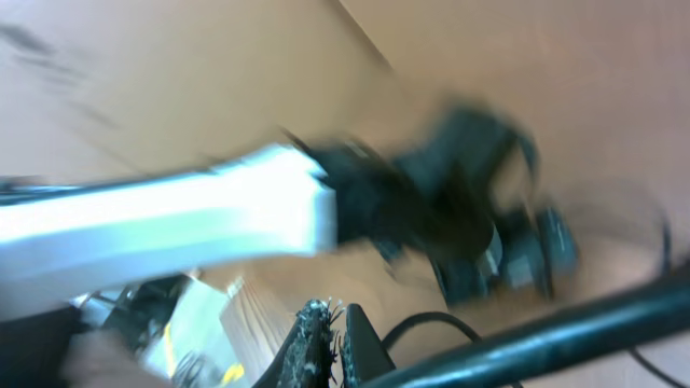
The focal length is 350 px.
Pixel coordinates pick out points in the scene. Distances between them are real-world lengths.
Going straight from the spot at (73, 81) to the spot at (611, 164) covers eighty-eight centimetres.
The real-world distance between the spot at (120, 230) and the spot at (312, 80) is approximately seventy-eight centimetres.
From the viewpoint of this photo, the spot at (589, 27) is fifty-five centimetres away.
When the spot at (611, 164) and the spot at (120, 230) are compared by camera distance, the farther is the spot at (611, 164).
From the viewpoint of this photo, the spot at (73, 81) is sixty-five centimetres away.
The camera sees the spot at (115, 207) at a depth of nineteen centimetres.
